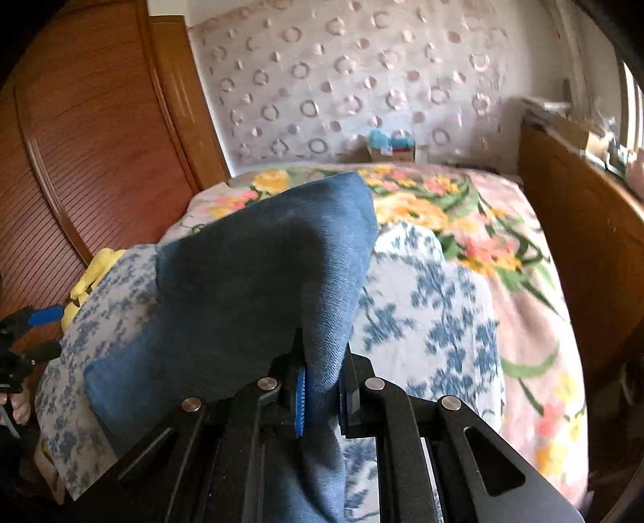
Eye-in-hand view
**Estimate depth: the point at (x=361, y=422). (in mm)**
65mm

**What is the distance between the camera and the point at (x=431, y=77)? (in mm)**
1111mm

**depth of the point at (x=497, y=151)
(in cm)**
127.2cm

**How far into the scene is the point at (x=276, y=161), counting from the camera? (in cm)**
191.3cm

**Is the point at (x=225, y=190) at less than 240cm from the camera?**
Yes

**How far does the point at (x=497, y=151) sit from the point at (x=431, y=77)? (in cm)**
69.2cm

